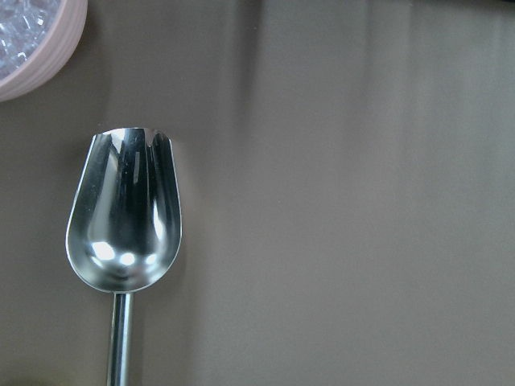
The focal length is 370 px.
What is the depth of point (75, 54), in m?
0.35
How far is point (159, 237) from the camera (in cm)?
33.2
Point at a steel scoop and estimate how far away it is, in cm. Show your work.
Position in the image: (125, 214)
Endpoints: (65, 241), (169, 267)
Apparent size = sqrt((169 - 65)^2 + (267 - 241)^2) = 107 px
Physical size: about 9.1 cm
Distance from the camera = focal length * physical size / apparent size = 370 * 9.1 / 107 = 31.5 cm
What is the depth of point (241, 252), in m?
0.36
